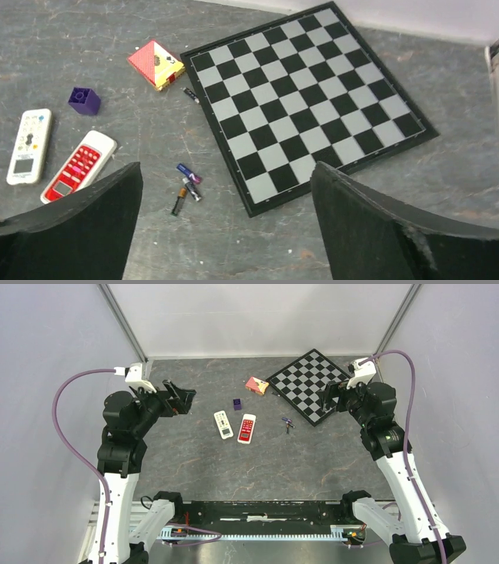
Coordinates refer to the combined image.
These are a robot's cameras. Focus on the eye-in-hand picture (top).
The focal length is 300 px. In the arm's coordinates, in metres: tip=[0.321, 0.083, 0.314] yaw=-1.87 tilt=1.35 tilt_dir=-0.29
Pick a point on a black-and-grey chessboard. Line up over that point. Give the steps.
Black-and-grey chessboard: at (305, 99)
Going straight down, the gripper lands at: (241, 243)
Error right in the picture ≈ 0.108 m
Error up in the picture ≈ 0.217 m
Picture right, in the arm's axes = (cos(yaw), sin(yaw)) = (cos(-1.87), sin(-1.87)) = (-0.295, -0.956)
Picture up, in the arm's axes = (-sin(yaw), cos(yaw)) = (0.956, -0.295)
Move = error right × picture right + error up × picture up = 0.108 × (-0.295, -0.956) + 0.217 × (0.956, -0.295) = (0.176, -0.167) m
Target = tip + move = (0.321, 0.083) + (0.176, -0.167) = (0.497, -0.084) m
Distance to move = √(0.176² + (-0.167)²) = 0.243 m
Lined up to begin with (within 0.02 m)? 0.243 ≥ 0.02, so no
